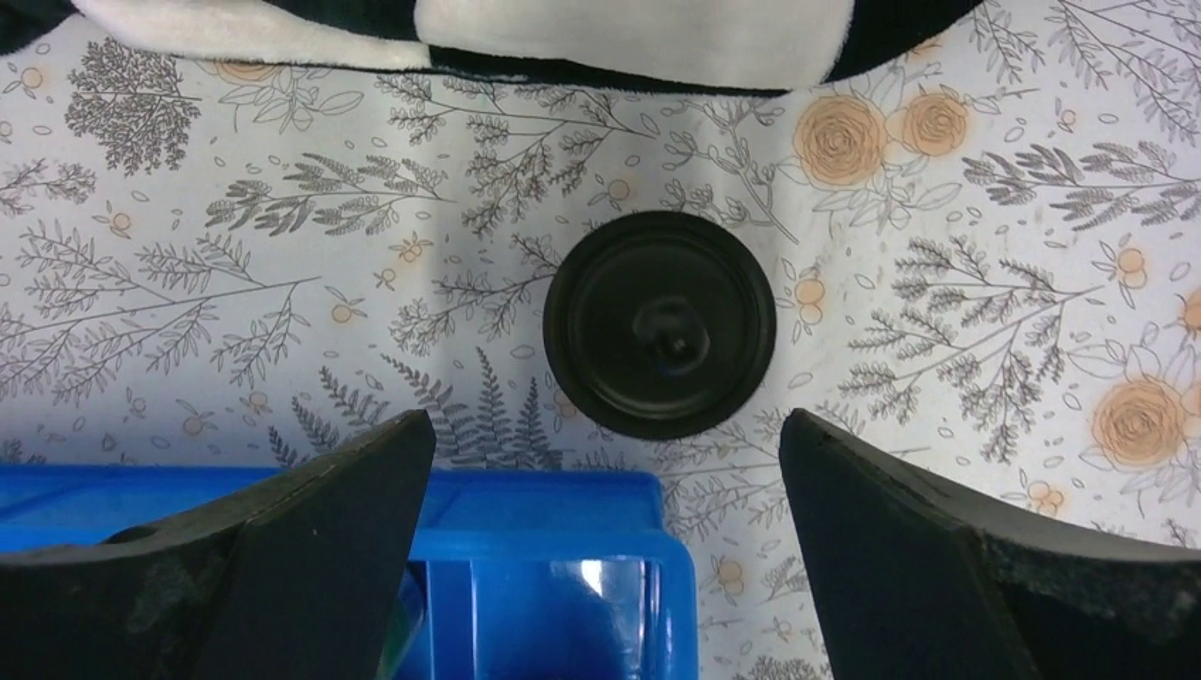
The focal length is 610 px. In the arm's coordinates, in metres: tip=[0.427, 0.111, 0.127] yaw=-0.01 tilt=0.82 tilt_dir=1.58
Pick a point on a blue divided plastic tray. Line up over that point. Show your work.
Blue divided plastic tray: pixel (561, 577)
Spot straight below the gripper: (605, 410)
Gap right in the image ≈ -0.024 m
Gap up in the image ≈ -0.091 m
Image right, in the arm's axes = (cos(yaw), sin(yaw)) = (cos(-0.01), sin(-0.01)) = (1.000, -0.010)
Image up, in the arm's axes = (-sin(yaw), cos(yaw)) = (0.010, 1.000)
Move = gap right * image right + gap up * image up = -0.024 * (1.000, -0.010) + (-0.091) * (0.010, 1.000) = (-0.025, -0.091) m
Target = tip + move = (0.427, 0.111) + (-0.025, -0.091) = (0.402, 0.020) m
Length of the move = sqrt((-0.025)^2 + (-0.091)^2) = 0.094 m
Lined up before moving (within 0.02 m)? 0.094 >= 0.02, so no
